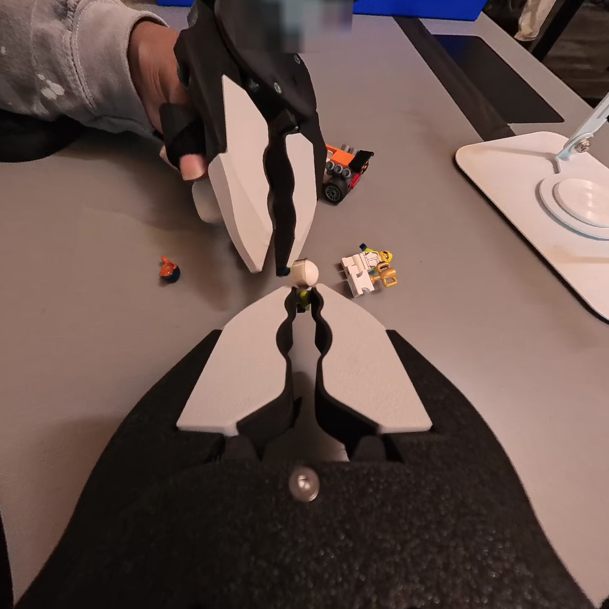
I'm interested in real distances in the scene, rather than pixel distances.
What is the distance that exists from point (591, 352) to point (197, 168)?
0.947ft

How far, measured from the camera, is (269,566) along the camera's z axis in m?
0.040

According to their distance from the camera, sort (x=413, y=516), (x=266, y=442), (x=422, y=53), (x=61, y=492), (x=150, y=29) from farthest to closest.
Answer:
(x=422, y=53)
(x=150, y=29)
(x=61, y=492)
(x=266, y=442)
(x=413, y=516)

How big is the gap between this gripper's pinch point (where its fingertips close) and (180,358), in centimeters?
9.2

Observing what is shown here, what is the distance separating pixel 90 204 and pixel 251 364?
0.232 metres

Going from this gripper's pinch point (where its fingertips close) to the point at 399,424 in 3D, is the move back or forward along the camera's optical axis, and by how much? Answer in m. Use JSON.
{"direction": "back", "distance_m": 0.080}

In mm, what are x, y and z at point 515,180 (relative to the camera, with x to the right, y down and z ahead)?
(216, -127, 262)

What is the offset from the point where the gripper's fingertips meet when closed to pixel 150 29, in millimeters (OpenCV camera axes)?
(-105, -179, 30)

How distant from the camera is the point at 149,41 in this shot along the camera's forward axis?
6.67 inches

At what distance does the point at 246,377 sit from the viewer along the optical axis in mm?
76

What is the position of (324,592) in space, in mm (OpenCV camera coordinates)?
(3, 42, 38)

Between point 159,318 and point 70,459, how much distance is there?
86mm

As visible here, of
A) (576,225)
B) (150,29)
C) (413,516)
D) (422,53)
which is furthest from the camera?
(422,53)

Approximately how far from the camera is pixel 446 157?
278 millimetres

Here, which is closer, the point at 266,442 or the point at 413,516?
the point at 413,516

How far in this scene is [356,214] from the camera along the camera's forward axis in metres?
0.230

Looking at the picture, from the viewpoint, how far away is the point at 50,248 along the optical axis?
0.627 ft

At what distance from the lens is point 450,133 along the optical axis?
299 millimetres

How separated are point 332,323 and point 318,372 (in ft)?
0.081

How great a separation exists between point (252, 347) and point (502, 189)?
11.86 inches

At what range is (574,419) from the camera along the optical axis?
0.163 metres

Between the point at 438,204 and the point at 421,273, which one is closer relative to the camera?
the point at 421,273

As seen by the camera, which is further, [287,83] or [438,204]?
[438,204]

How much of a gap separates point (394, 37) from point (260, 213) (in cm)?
50.6

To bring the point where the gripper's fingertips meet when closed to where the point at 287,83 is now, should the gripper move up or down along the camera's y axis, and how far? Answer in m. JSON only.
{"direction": "up", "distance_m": 0.123}

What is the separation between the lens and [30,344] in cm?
15.9

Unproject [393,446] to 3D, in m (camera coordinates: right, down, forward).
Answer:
(0.021, 0.033, 0.060)
